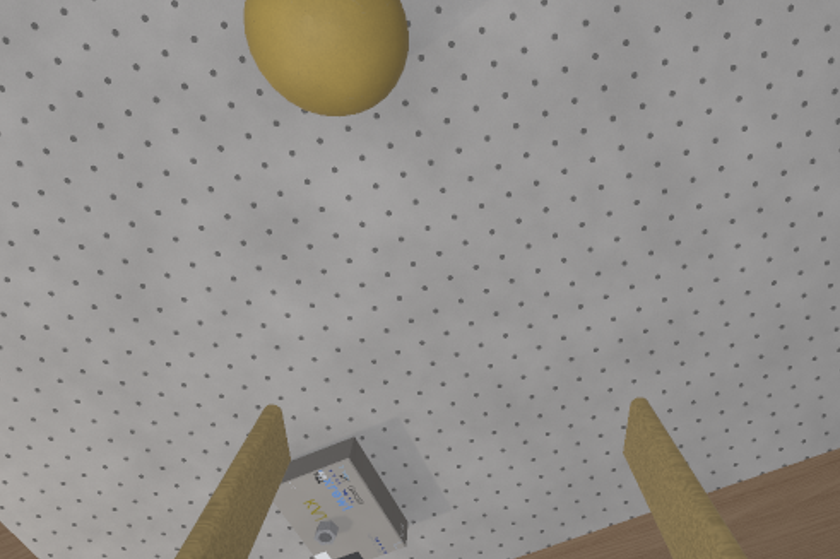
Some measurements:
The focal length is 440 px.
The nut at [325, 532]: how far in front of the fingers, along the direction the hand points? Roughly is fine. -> Roughly 0.12 meters.
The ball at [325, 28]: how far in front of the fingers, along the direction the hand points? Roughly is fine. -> Roughly 0.09 meters.
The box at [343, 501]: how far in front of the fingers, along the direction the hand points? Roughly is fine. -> Roughly 0.13 meters.
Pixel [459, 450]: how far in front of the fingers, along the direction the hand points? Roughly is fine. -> Roughly 0.15 meters.
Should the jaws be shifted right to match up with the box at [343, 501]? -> No.
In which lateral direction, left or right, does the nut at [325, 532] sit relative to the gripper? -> Left.
